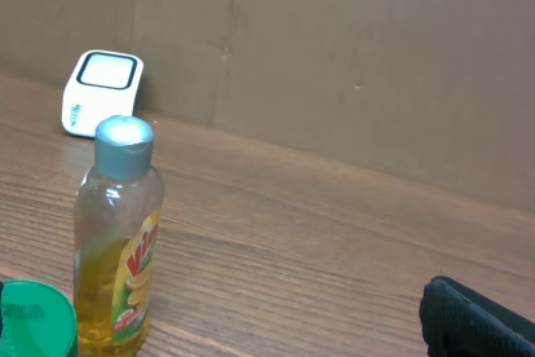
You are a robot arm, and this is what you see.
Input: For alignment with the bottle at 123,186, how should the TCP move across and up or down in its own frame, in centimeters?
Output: The alignment correction needed for the bottle at 123,186 in the gripper's frame is 5.3 centimeters left and 4.4 centimeters down.
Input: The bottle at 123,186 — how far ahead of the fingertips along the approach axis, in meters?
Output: The forward offset of the bottle at 123,186 from the gripper's fingertips along the approach axis is 0.122 meters.
